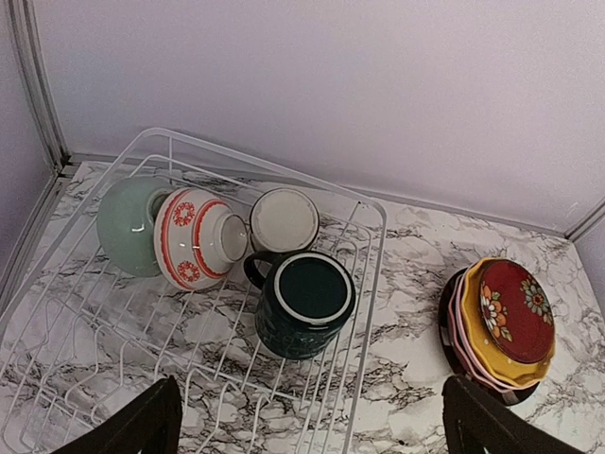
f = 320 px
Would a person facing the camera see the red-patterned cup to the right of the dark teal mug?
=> Yes.
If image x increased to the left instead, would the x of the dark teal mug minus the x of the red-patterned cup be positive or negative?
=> Negative.
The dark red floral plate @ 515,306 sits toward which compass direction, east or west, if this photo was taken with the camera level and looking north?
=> East.
